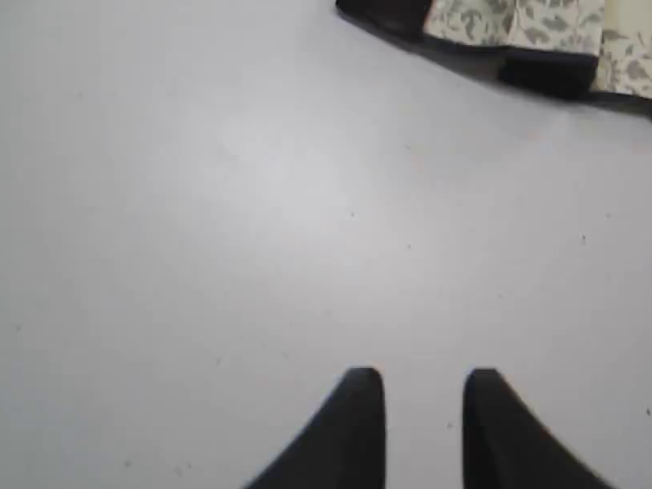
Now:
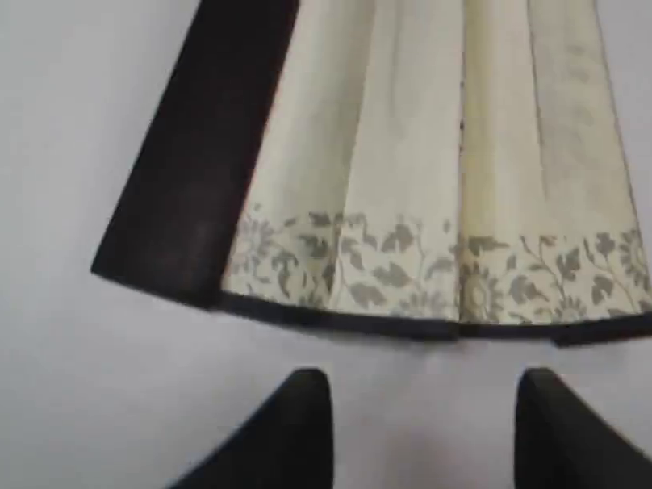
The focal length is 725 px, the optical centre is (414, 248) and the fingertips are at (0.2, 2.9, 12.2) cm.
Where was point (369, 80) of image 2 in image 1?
out of view
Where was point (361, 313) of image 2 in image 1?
[531, 47]
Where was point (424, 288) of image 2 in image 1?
[579, 33]
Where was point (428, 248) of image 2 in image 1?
[584, 6]
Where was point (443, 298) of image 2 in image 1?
[592, 41]
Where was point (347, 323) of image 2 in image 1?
[514, 61]
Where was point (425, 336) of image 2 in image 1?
[561, 88]
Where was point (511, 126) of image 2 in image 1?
out of view
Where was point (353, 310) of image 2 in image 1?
[525, 45]
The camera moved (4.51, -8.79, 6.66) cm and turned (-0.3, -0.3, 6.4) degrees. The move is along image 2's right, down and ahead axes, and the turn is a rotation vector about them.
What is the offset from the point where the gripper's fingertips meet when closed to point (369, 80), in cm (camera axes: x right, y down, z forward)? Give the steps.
Match in image 1: out of view, so can't triangulate
Depth by eye ≈ 20.6 cm
Right of the camera = (x - centre x) × depth / focal length = (369 - 414) × 20.6 / 725 = -1.3 cm
Down from the camera = (y - centre y) × depth / focal length = (80 - 248) × 20.6 / 725 = -4.8 cm
From the fingertips = (right, down, depth) - fingertips = (-1.3, -4.8, 20.6) - (0.2, 2.9, 12.2) = (-1.5, -7.7, 8.4) cm
Is that point where the fingertips would close? no
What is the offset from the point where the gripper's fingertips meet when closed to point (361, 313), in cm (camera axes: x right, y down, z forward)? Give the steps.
Match in image 1: (531, 47)
Lens distortion: small
Corrected for the turn = (531, 47) rotated by (0.3, 0.3, -6.4) degrees = (512, 31)
Parallax in y = 31 - 313 = -282 px
Pixels from centre = 31 - 248 = -217 px
Depth = (focal length × move down - pixels from centre × move ahead) / parallax = (725 × (-8.79) - (-217) × 6.66) / (-282) = (-6372.75 - (-1445.22)) / (-282) = -4927.53 / (-282) = 17.5 cm
Right of the camera = (x - centre x) × depth / focal length = (361 - 414) × 17.5 / 725 = -1.3 cm
Down from the camera = (y - centre y) × depth / focal length = (313 - 248) × 17.5 / 725 = 1.6 cm
From the fingertips = (right, down, depth) - fingertips = (-1.3, 1.6, 17.5) - (0.2, 2.9, 12.2) = (-1.5, -1.3, 5.3) cm
Is that point where the fingertips would close? no
